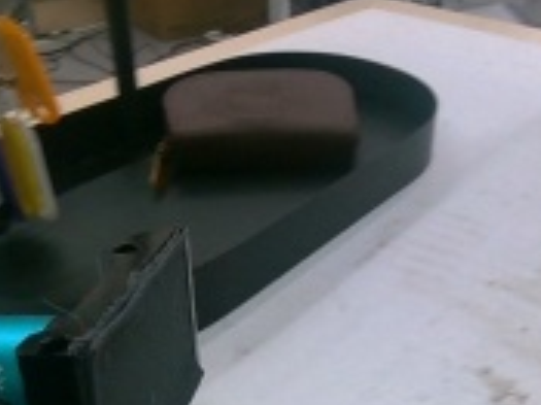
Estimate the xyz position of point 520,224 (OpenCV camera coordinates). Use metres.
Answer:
(0.126, 0.011, 0.324)

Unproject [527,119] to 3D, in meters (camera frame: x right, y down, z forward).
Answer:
(0.172, -0.056, 0.438)

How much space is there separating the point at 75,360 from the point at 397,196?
29.4cm

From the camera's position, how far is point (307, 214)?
0.29 metres

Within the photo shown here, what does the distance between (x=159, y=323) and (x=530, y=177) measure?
32.0 centimetres

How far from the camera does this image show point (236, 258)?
265 mm

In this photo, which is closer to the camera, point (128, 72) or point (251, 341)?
point (251, 341)

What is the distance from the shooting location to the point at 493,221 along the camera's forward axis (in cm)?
32.7

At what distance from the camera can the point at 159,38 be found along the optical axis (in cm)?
266.6

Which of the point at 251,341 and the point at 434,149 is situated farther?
the point at 434,149

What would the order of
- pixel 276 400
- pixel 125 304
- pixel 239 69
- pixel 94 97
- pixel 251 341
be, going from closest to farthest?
pixel 125 304 < pixel 276 400 < pixel 251 341 < pixel 239 69 < pixel 94 97

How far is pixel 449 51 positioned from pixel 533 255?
30.4 cm

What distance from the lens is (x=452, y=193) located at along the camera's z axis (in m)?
0.35

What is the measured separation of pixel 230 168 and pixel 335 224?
85 millimetres

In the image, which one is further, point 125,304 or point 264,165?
point 264,165

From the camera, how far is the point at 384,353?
24.8cm

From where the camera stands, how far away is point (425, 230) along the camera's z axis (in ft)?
1.05

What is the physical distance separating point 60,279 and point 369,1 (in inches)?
20.86

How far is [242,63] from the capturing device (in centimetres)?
45.1

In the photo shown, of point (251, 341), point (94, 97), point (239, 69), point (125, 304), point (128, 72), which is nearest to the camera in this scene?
point (125, 304)

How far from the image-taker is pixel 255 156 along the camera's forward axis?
0.37 meters

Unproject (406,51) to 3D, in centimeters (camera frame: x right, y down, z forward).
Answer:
(11.5, -12.6, 56.4)

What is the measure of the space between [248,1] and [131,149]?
245.7 cm
